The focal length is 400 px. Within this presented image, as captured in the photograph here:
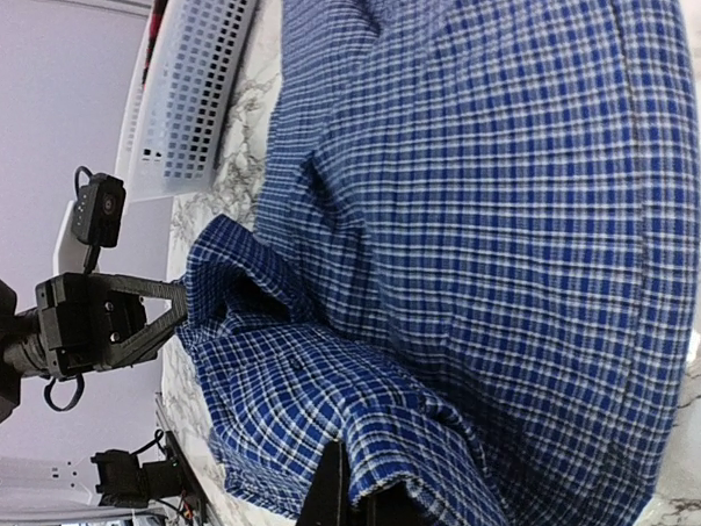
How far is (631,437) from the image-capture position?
0.322ft

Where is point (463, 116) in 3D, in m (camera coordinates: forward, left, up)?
(0.146, -0.045, 0.057)

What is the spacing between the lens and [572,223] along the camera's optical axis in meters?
0.117

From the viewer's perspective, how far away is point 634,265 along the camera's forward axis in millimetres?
101

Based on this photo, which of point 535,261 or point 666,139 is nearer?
point 666,139

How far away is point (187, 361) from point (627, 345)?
52.9cm

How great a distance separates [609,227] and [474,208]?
5.3 cm

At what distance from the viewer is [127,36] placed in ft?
1.875

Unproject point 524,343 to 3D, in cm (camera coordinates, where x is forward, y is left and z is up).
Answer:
(13.2, -6.2, -2.9)

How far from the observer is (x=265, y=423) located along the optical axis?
11.5cm

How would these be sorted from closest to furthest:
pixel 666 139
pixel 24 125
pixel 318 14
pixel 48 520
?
pixel 666 139 < pixel 318 14 < pixel 24 125 < pixel 48 520

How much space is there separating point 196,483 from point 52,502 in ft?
1.496

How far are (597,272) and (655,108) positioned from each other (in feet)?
0.183

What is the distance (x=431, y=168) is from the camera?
15.8 cm

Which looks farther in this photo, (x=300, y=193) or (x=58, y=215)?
(x=58, y=215)

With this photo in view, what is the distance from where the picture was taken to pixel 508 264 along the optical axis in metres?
0.136

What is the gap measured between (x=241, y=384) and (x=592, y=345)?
0.393ft

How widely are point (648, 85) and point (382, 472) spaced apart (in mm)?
132

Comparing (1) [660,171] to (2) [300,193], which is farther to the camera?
(2) [300,193]

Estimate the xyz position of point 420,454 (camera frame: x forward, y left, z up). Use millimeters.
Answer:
(80, -16, -42)

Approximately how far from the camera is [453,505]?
0.240ft

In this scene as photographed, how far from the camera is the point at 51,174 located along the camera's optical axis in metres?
0.530

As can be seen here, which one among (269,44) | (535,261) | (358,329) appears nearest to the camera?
(535,261)
